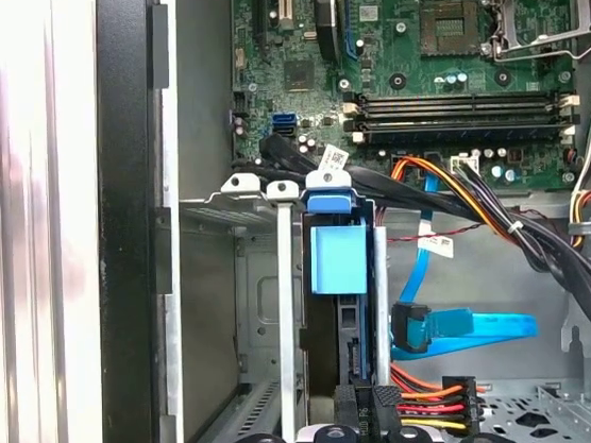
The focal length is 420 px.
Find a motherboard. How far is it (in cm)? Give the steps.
Pixel: (384, 73)
Edge pixels: (233, 84), (574, 87)
Apparent size = √((574 − 233)² + (87 − 84)²) = 341 px
True size ≈ 24.5 cm
Depth = focal length × true size / apparent size = 420 × 24.5 / 341 = 30.2 cm
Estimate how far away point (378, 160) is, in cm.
30.2
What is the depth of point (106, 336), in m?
0.149
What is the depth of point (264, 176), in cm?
25.9
